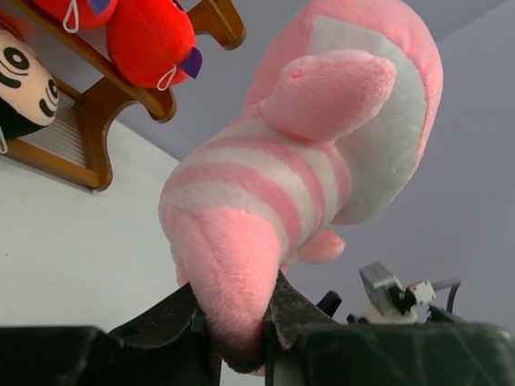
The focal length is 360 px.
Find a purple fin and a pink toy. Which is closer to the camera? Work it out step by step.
Purple fin: pixel (192, 63), depth ≈ 40.2 cm
Pink toy: pixel (324, 142), depth ≈ 12.3 cm
Compare the depths: 12.3 < 40.2
Answer: pink toy
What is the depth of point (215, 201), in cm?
10.1
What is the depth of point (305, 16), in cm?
12.9
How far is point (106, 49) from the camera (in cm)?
42.1
